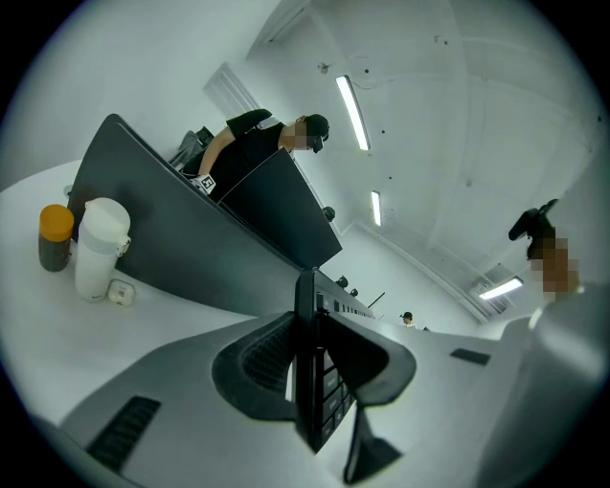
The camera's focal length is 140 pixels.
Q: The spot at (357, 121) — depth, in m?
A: 1.83
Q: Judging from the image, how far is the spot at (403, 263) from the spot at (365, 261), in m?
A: 1.10
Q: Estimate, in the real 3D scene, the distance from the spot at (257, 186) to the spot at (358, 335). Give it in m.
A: 0.45
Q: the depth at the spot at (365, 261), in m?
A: 4.03
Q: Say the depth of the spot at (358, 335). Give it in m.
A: 0.07
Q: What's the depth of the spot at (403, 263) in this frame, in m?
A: 3.57
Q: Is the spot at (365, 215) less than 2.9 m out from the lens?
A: no
